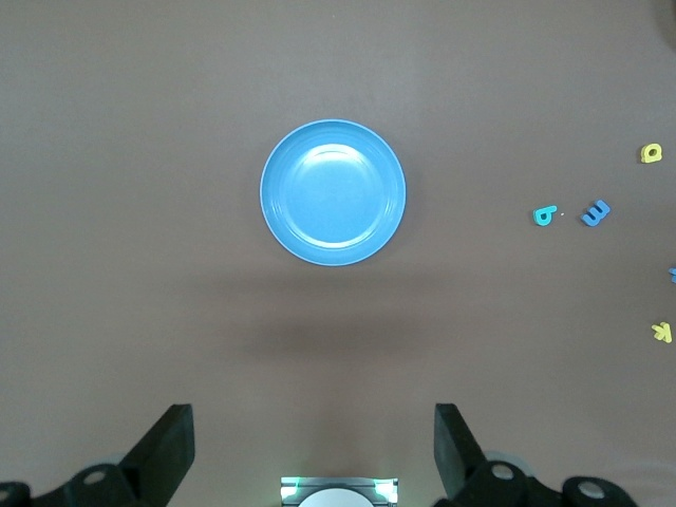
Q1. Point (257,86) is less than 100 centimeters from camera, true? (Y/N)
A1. Y

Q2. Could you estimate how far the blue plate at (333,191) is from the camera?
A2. about 57.2 centimeters

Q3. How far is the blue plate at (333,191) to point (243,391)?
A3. about 34.0 centimeters

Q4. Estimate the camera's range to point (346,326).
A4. about 62.1 centimeters

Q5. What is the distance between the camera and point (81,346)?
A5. about 62.1 centimeters

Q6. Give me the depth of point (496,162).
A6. about 57.5 centimeters

